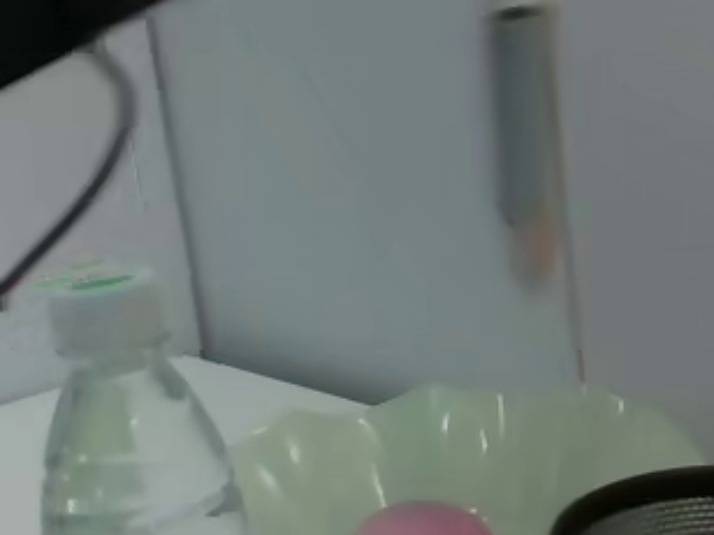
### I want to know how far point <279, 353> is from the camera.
93.0 centimeters.

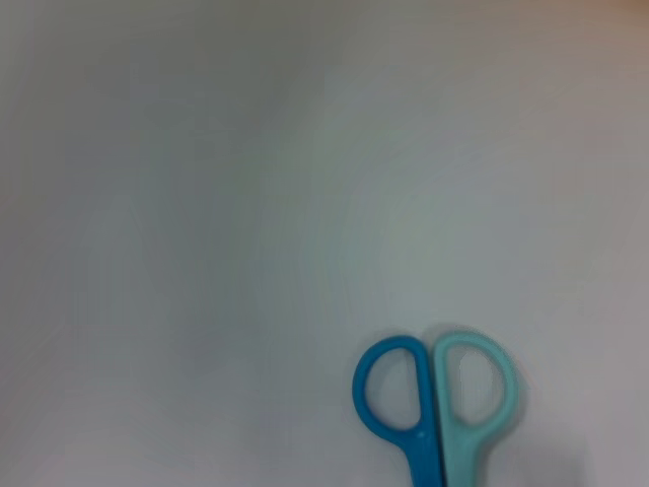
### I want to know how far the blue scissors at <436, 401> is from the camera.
20.1 centimeters.

